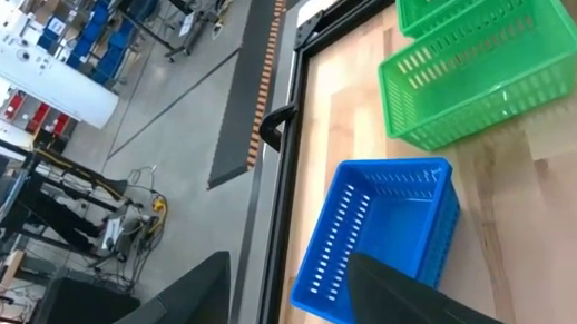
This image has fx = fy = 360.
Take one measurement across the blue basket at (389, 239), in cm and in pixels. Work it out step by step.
True size ≈ 11.9 cm
Opposite edges: (319, 217), (444, 261)
Apparent size = √((444 − 319)² + (261 − 217)²) = 133 px
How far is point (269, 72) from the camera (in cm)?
252.8
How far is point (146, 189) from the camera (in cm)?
336.7
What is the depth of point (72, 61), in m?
4.736
